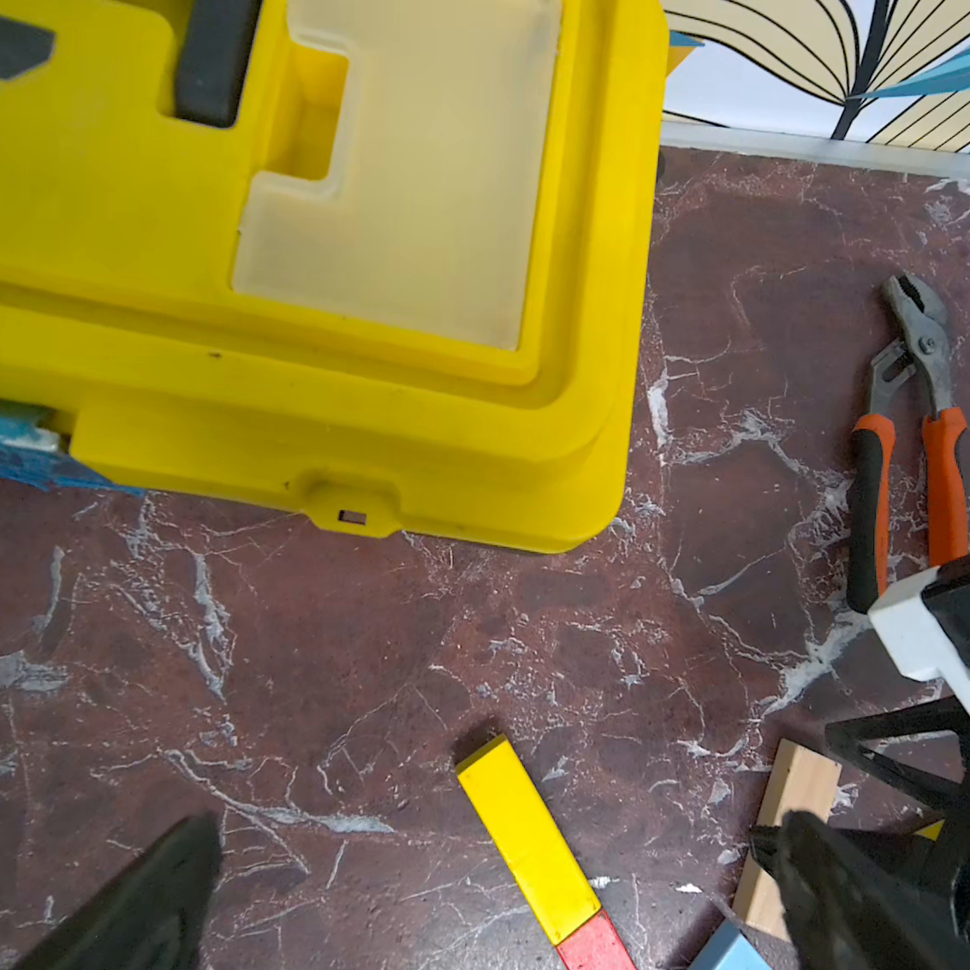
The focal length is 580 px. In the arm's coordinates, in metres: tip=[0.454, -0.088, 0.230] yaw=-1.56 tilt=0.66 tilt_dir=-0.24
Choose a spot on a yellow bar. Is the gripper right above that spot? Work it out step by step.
Yellow bar: pixel (493, 776)
Spot straight below the gripper: (419, 685)
Error right in the image ≈ 0.037 m
Error up in the image ≈ -0.039 m
Image right, in the arm's axes = (cos(yaw), sin(yaw)) = (cos(-1.56), sin(-1.56)) = (0.011, -1.000)
Image up, in the arm's axes = (-sin(yaw), cos(yaw)) = (1.000, 0.011)
Move = error right · image right + error up · image up = 0.037 · (0.011, -1.000) + (-0.039) · (1.000, 0.011) = (-0.039, -0.037) m
Target = tip + move = (0.454, -0.088) + (-0.039, -0.037) = (0.415, -0.125) m
Length of the move = √((-0.039)² + (-0.037)²) = 0.054 m
Lined up (within 0.02 m)? 0.054 ≥ 0.02, so no
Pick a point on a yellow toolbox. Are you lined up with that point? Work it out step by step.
Yellow toolbox: pixel (265, 233)
Spot straight below the gripper: (419, 685)
Error right in the image ≈ -0.049 m
Error up in the image ≈ 0.117 m
Image right, in the arm's axes = (cos(yaw), sin(yaw)) = (cos(-1.56), sin(-1.56)) = (0.011, -1.000)
Image up, in the arm's axes = (-sin(yaw), cos(yaw)) = (1.000, 0.011)
Move = error right · image right + error up · image up = -0.049 · (0.011, -1.000) + 0.117 · (1.000, 0.011) = (0.116, 0.050) m
Target = tip + move = (0.454, -0.088) + (0.116, 0.050) = (0.570, -0.038) m
Length of the move = √(0.116² + 0.050²) = 0.126 m
Lined up (within 0.02 m)? 0.126 ≥ 0.02, so no
